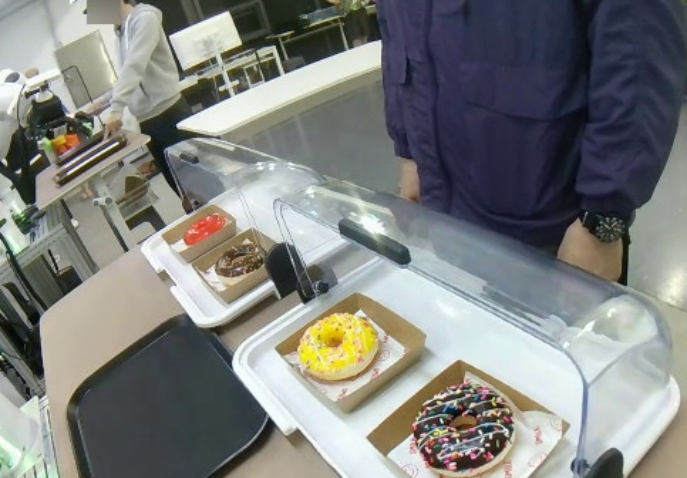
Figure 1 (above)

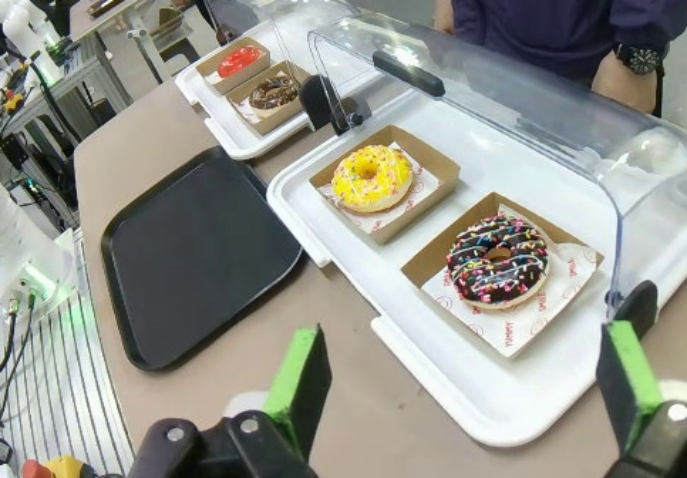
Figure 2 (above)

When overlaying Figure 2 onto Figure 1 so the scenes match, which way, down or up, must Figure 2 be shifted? Down
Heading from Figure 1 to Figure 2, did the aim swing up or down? Down
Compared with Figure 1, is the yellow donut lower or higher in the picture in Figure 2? Higher
